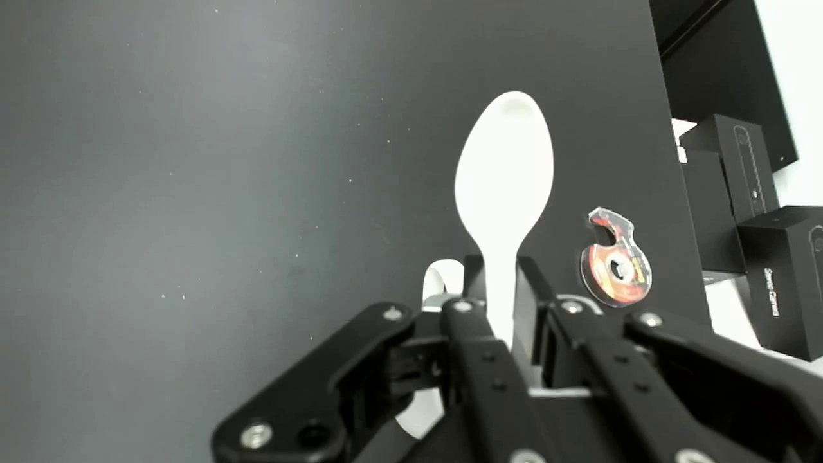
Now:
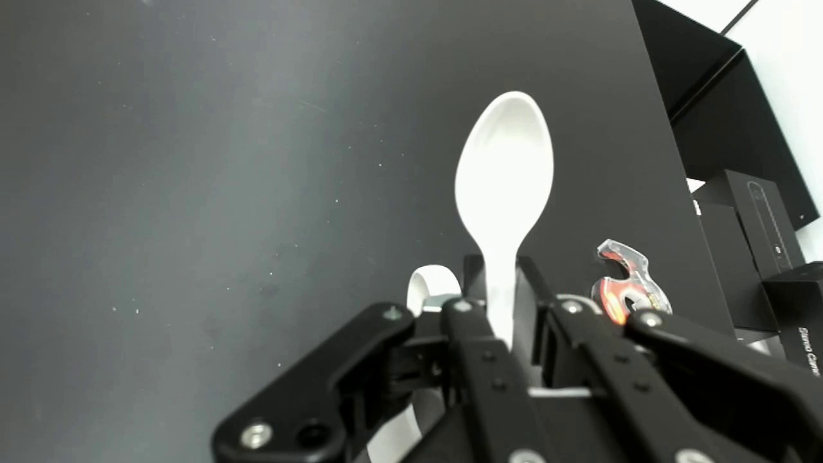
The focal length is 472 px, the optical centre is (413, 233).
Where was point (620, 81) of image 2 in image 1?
[617, 37]
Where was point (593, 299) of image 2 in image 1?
[582, 265]
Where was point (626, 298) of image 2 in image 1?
[612, 262]
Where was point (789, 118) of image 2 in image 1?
[781, 57]
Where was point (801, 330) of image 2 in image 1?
[766, 271]
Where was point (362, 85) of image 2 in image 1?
[365, 58]
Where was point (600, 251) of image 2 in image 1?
[591, 217]
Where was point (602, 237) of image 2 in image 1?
[593, 204]
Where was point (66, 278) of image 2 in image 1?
[116, 273]
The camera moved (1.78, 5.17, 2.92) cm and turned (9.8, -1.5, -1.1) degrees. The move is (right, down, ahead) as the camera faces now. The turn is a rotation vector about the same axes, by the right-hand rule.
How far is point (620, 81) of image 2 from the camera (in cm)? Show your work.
In image 1: (617, 37)
Lens distortion: small
Corrected for the turn = (617, 37) rotated by (-9.8, 1.5, 1.1) degrees = (623, 128)
Disparity in y = 128 - 81 = 47 px
Pixels from centre = 128 - 233 = -105 px
Depth = (focal length · move down - pixels from centre · move ahead) / disparity = (472 · 5.17 - (-105) · 2.92) / 47 = (2440.24 - (-306.6)) / 47 = 2746.84 / 47 = 58.4 cm
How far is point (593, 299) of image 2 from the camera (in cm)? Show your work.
In image 1: (582, 265)
Lens distortion: small
Corrected for the turn = (582, 265) rotated by (-9.8, 1.5, 1.1) degrees = (600, 352)
Disparity in y = 352 - 299 = 53 px
Pixels from centre = 352 - 233 = 119 px
Depth = (focal length · move down - pixels from centre · move ahead) / disparity = (472 · 5.17 - 119 · 2.92) / 53 = (2440.24 - 347.48) / 53 = 2092.76 / 53 = 39.5 cm
